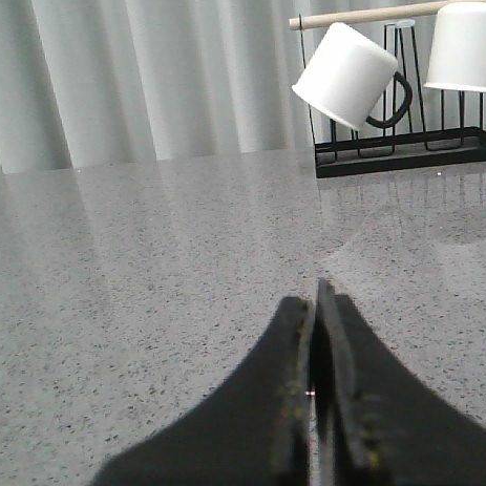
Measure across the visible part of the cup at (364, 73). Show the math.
Physical size ≈ 8.7 cm
Edges: (335, 120), (381, 47)
Size in the image = √((381 - 335)² + (120 - 47)²) = 86 px
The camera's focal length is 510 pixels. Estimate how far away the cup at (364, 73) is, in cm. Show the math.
Distance = focal length × physical size / size in the image = 510 × 8.7 / 86 = 51.6 cm
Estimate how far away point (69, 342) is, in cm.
32.1
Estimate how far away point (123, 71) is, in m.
0.763
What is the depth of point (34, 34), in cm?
74.8
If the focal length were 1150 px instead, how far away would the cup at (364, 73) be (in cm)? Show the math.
Distance = focal length × physical size / size in the image = 1150 × 8.7 / 86 = 116.3 cm
